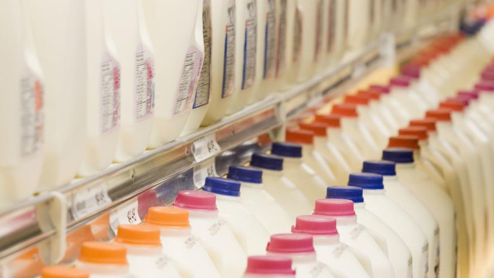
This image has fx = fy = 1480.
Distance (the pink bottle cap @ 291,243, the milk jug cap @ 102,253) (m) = 0.19
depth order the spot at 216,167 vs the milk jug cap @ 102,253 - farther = spot at 216,167
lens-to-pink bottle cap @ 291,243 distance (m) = 1.37
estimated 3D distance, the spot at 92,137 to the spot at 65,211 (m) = 0.09
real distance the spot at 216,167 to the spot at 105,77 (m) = 0.38
